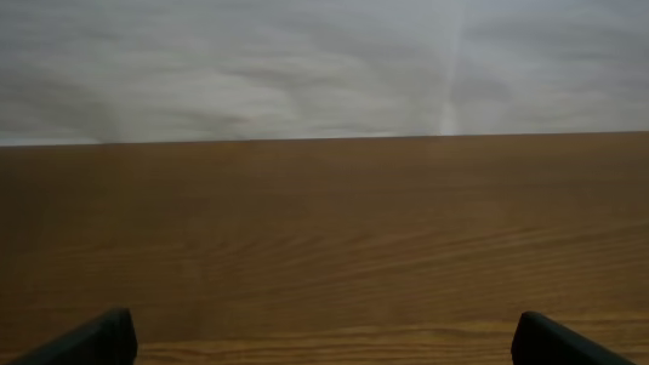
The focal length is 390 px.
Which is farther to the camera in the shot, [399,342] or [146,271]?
[146,271]

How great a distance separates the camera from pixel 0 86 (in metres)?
0.570

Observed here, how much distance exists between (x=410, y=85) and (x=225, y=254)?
0.394 meters

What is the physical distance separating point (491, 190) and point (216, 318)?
36.9 centimetres

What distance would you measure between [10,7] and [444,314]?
0.657 meters

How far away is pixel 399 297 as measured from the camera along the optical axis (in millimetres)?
341

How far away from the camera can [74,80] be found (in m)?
0.575

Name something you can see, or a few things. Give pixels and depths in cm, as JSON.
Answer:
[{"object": "white sheet", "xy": [328, 44], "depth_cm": 57.9}]

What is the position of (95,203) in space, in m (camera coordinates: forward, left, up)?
(0.472, 0.279, -0.025)

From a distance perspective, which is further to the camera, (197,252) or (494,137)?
(494,137)

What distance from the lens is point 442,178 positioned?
53.1cm

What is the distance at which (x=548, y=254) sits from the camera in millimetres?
394

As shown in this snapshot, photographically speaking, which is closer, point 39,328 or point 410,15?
point 39,328

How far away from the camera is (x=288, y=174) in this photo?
542mm

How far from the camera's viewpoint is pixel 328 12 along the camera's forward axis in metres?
0.558

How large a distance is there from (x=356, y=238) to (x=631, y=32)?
55.1cm

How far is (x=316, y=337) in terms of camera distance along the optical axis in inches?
11.97

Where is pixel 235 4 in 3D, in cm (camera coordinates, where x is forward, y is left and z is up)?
(54.3, 12.2, 24.6)
